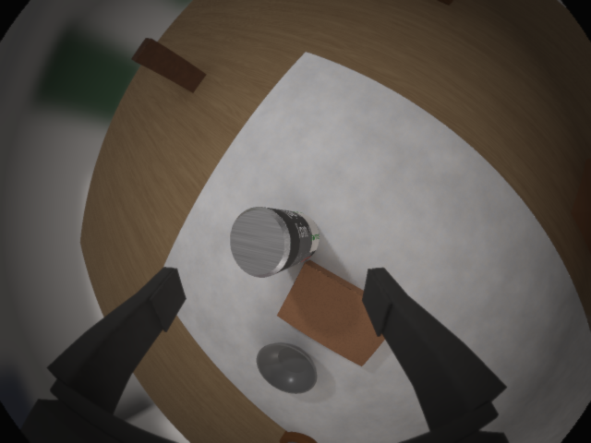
Depth check: is the can at [271, 240] in front of the surface at [376, 208] from the camera's point of view?
Yes.
Is it more than 23 cm from the camera to the bowl at [287, 367]?
Yes.
I need to know which is nearer the camera, the surface at [199, 401] or the box at [331, 313].
box at [331, 313]
Which one's further back, the surface at [278, 95] or the surface at [410, 66]?
surface at [410, 66]
